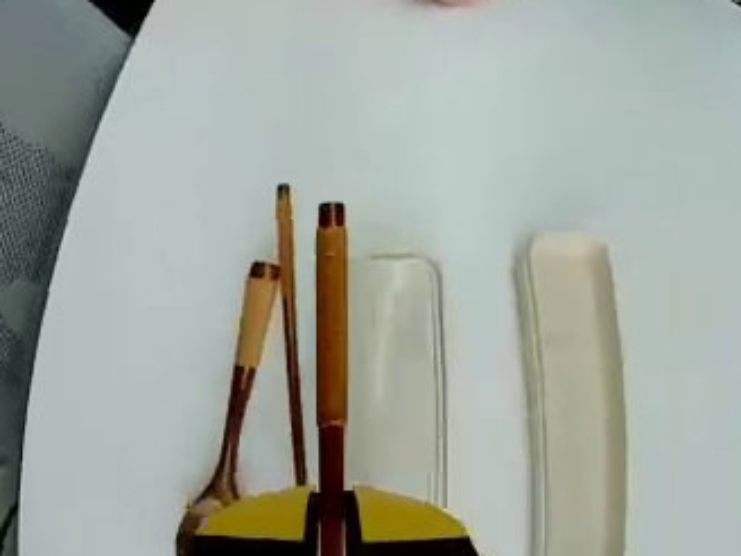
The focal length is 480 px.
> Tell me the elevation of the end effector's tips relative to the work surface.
Approx. 11 cm.
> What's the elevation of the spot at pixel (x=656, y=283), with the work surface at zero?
Approx. 0 cm.
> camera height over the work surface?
Approx. 25 cm.
